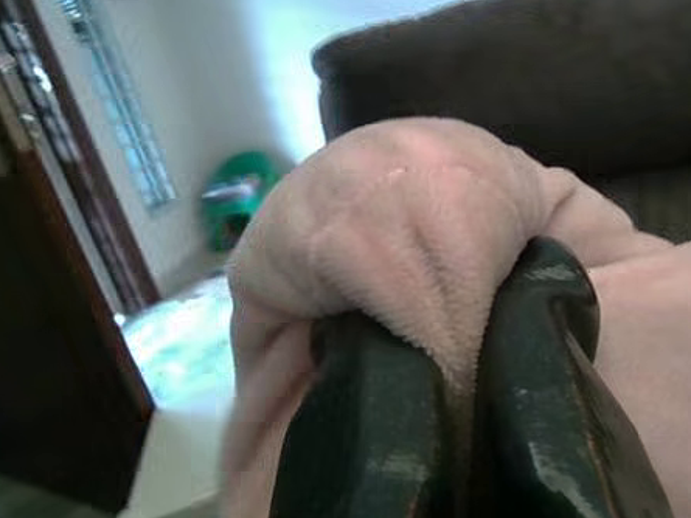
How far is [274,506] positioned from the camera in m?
0.061

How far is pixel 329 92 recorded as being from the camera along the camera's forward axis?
780mm

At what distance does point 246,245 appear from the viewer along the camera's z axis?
0.090 metres

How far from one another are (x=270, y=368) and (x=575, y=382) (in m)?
0.052

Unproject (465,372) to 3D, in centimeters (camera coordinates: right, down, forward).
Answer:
(1.3, 1.2, 6.8)

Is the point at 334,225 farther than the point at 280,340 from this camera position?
No

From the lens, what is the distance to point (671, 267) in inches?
4.09

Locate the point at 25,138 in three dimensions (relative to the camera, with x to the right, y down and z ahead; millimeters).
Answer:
(-533, -203, 1098)

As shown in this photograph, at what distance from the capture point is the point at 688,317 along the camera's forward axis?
0.314ft

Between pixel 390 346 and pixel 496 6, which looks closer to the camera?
pixel 390 346

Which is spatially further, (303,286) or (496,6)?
(496,6)

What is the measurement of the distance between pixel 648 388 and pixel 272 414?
0.192 feet

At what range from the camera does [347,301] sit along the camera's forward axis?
72 millimetres

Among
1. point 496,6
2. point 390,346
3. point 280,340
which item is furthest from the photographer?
point 496,6

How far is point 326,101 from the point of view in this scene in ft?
2.589

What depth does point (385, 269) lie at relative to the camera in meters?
0.069

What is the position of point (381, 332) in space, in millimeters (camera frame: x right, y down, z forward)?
(4, 8, 68)

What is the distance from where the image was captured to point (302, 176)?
0.085m

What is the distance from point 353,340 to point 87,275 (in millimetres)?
1208

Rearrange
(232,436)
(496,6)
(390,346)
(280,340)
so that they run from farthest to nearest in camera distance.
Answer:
(496,6)
(232,436)
(280,340)
(390,346)

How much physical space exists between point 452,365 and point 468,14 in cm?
70.3

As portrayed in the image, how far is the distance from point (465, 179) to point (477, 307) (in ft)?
0.054
